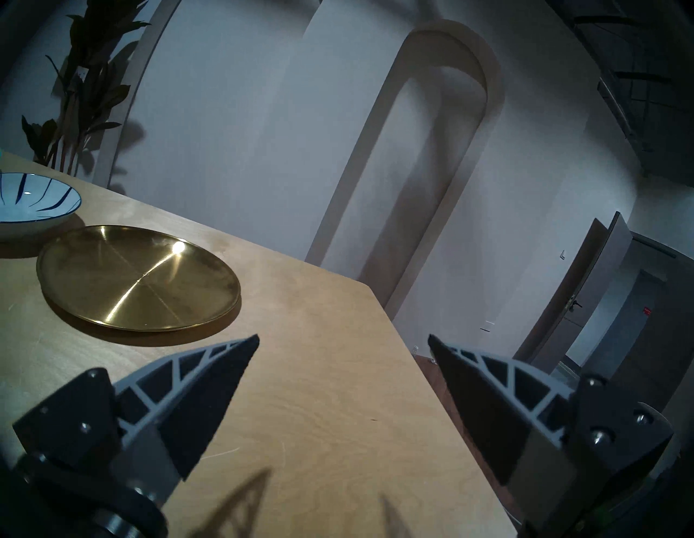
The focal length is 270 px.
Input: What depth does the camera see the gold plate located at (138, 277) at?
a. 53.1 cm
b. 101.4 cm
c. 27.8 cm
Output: c
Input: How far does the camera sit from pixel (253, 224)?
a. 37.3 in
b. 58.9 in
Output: b
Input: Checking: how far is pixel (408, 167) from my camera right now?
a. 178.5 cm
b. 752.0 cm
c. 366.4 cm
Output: a
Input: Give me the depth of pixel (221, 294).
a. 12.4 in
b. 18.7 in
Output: a
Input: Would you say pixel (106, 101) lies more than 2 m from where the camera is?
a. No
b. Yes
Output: a
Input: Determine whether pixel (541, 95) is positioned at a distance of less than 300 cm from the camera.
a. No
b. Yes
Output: b
